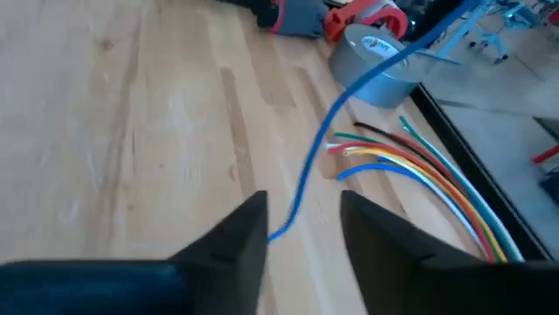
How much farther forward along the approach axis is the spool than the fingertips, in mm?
342 mm
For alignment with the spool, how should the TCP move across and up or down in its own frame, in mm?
right: 119 mm / up: 60 mm
